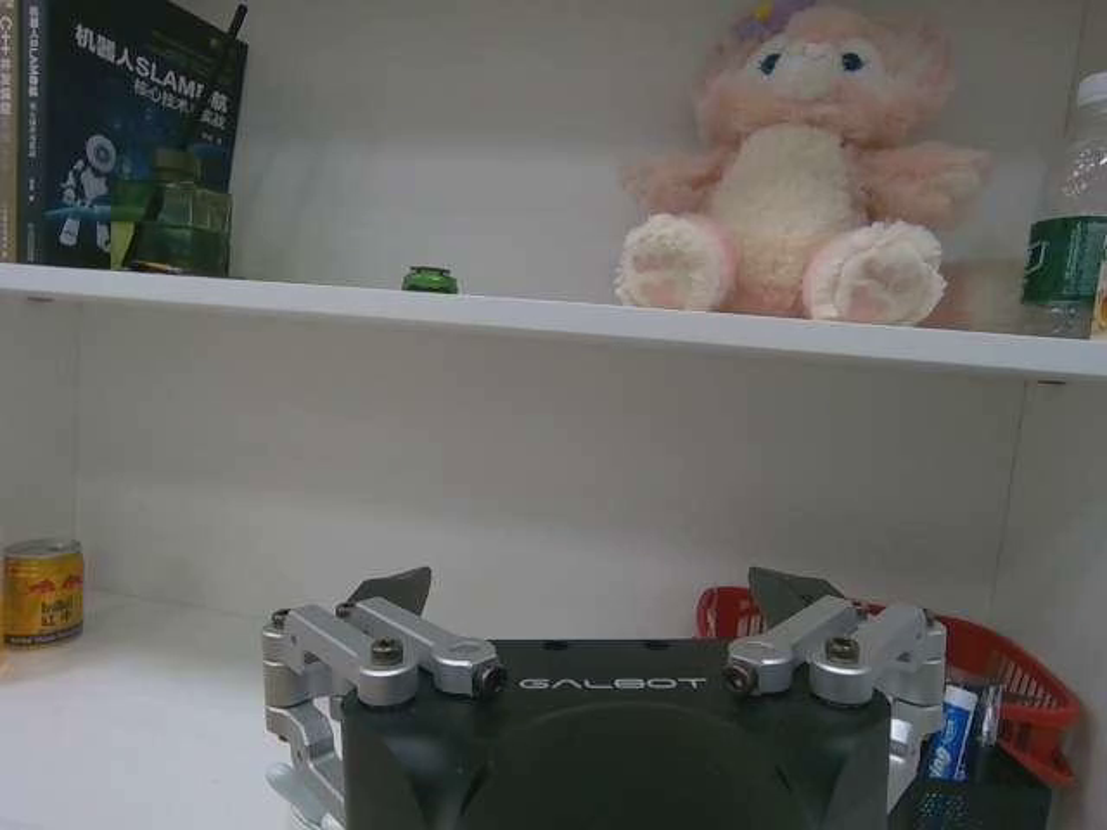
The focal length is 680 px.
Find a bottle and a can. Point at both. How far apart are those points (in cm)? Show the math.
Bottle: pixel (1066, 255), depth ≈ 43.3 cm
Can: pixel (44, 569), depth ≈ 62.5 cm
Gap in the image plane ≈ 83.7 cm
Depth gap = 62.5 - 43.3 = 19.2 cm
Total distance = √(gap in the image plane² + depth gap²) = √(83.7² + 19.2²) = 85.9 cm
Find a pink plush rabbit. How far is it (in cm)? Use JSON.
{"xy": [805, 215], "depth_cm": 46.3}
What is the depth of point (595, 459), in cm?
64.9
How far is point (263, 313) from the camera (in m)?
0.49
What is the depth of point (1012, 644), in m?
0.54
